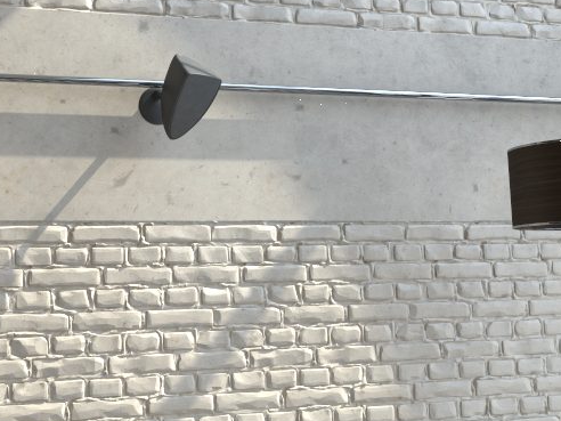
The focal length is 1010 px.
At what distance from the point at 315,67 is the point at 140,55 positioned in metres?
0.71

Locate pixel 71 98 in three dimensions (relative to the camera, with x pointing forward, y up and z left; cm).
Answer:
(361, 41, 76)

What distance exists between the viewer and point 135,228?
12.0ft

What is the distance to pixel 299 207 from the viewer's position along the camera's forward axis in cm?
392

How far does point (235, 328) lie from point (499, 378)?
3.75 feet

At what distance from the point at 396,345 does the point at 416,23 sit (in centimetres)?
131

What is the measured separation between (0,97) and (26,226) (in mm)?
469

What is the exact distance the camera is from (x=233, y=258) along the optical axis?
150 inches

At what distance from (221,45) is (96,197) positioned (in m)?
0.77

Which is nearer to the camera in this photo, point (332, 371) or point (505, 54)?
point (332, 371)

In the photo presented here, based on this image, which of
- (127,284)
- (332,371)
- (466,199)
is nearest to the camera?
(127,284)

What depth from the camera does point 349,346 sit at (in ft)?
13.0

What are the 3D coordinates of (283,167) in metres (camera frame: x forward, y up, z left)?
(3.91, 0.17, -0.01)

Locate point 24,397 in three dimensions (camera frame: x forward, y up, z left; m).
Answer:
(3.47, -0.64, 0.88)

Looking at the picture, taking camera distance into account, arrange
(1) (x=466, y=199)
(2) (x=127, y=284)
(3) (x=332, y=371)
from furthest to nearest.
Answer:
1. (1) (x=466, y=199)
2. (3) (x=332, y=371)
3. (2) (x=127, y=284)

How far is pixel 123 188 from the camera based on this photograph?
12.0 feet

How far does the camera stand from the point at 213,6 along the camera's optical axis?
12.6 feet

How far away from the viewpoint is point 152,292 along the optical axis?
367 centimetres

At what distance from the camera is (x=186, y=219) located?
3.74m

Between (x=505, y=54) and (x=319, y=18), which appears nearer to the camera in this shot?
(x=319, y=18)

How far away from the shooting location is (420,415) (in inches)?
159

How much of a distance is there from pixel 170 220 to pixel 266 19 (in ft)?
2.91
